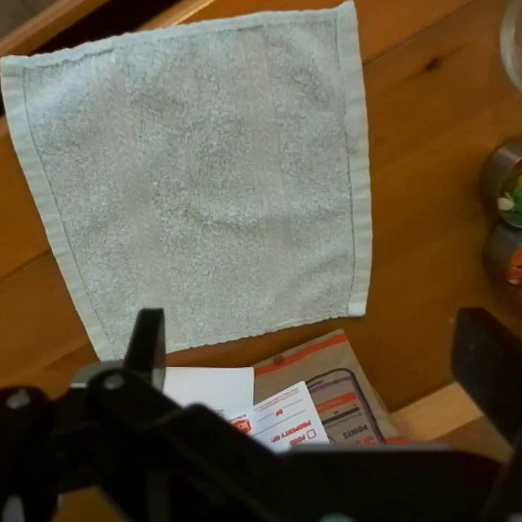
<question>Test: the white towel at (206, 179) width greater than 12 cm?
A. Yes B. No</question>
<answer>A</answer>
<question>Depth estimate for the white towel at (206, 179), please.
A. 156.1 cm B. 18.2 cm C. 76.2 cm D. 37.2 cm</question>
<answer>D</answer>
